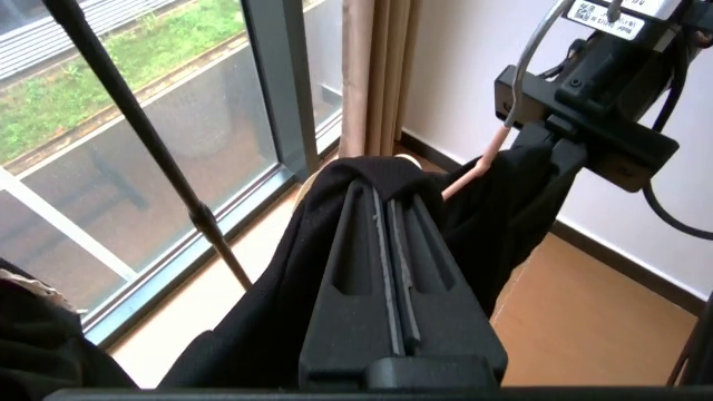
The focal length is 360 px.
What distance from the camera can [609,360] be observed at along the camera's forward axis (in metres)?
1.174
